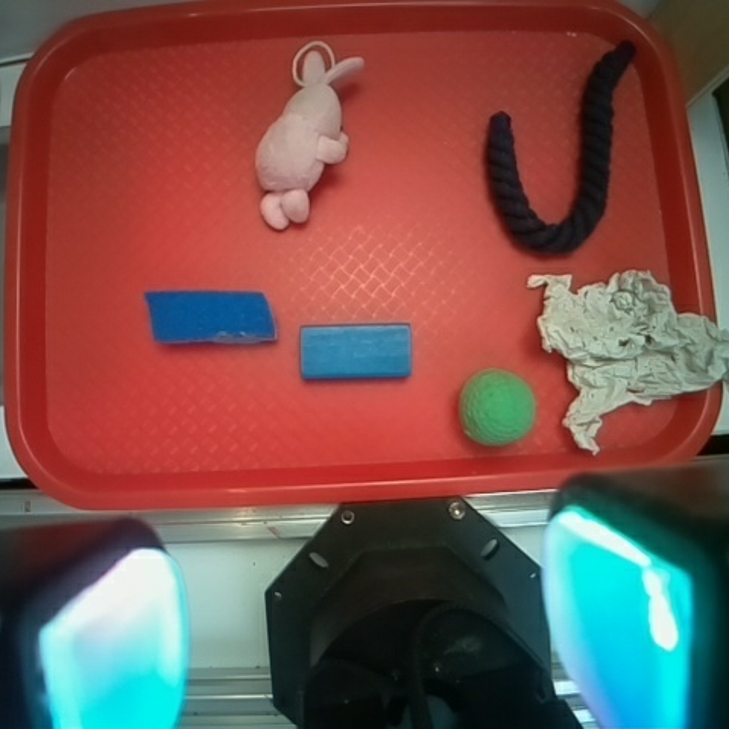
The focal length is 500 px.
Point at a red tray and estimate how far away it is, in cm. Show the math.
Pixel: (104, 457)
Edge pixels: (6, 260), (703, 237)
Size in the image = sqrt((703 - 6)^2 + (260 - 237)^2) = 697 px
Actual size: about 39.9 cm
Depth = focal length * actual size / size in the image = 500 * 39.9 / 697 = 28.6 cm
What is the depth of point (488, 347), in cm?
28.8
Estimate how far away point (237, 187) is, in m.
0.291
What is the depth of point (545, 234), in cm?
28.3
